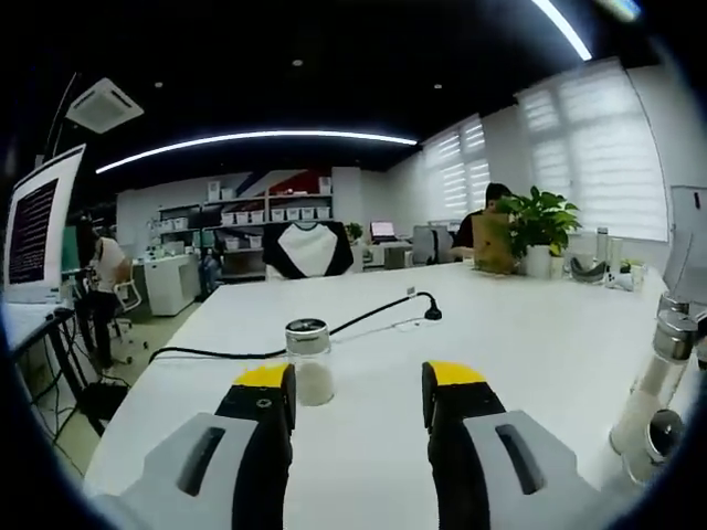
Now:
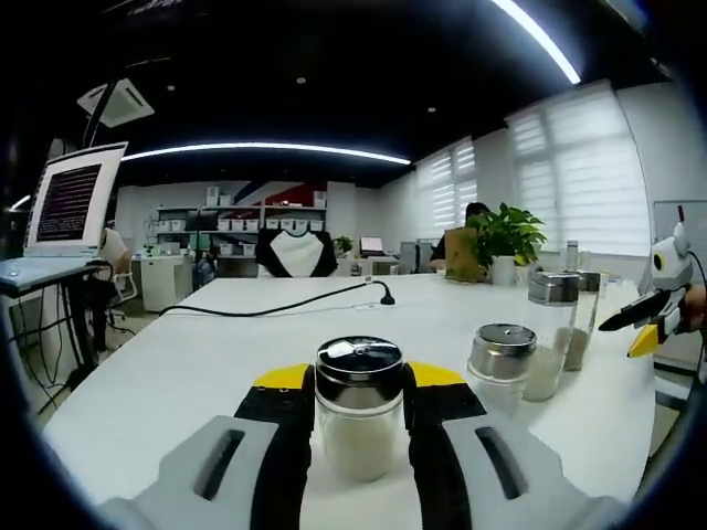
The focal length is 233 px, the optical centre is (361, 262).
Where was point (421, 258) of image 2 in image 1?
[440, 244]
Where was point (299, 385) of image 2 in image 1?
on the gripper
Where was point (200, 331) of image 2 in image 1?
[201, 394]
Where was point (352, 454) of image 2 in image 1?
out of view
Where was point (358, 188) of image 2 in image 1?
[364, 171]
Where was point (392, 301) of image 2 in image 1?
[439, 316]
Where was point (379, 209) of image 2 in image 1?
[387, 192]
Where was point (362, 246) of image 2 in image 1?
[374, 232]
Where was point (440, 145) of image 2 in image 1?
[447, 123]
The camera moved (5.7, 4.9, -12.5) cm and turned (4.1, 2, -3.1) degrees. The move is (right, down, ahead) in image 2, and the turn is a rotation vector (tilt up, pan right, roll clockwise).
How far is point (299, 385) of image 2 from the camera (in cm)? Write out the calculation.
Match in image 1: it moves with the camera, so can't triangulate
Depth by eye ≈ 8.5 cm
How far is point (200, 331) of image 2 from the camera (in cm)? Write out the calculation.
Match in image 1: (201, 394)
Lens distortion: too large to triangulate
Depth by eye ≈ 30.8 cm
